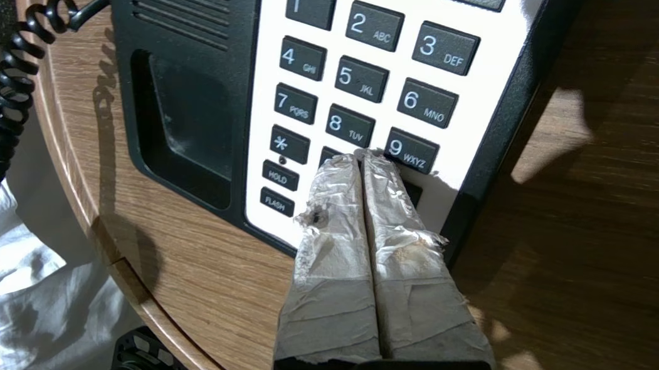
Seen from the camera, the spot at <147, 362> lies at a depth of 517 millimeters.
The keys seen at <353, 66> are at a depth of 113 millimeters.
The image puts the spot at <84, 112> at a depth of 231 millimeters.
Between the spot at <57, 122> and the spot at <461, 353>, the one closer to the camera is the spot at <461, 353>.
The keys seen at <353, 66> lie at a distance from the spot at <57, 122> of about 216 millimeters.
